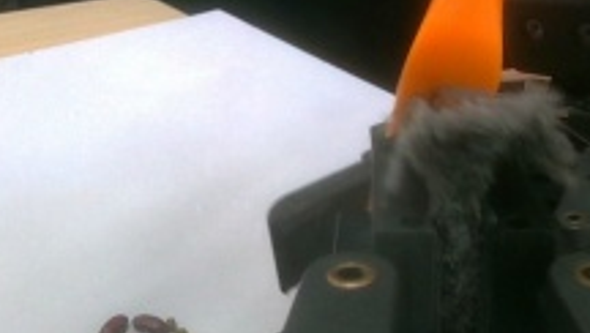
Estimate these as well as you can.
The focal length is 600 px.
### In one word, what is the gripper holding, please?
brush

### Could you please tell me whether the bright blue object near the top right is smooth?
The bright object near the top right looks smooth, but it is orange, not blue.

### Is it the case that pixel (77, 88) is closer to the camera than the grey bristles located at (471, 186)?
No

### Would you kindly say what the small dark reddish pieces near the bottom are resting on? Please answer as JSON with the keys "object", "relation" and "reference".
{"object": "small dark reddish pieces", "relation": "on", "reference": "white sheet"}

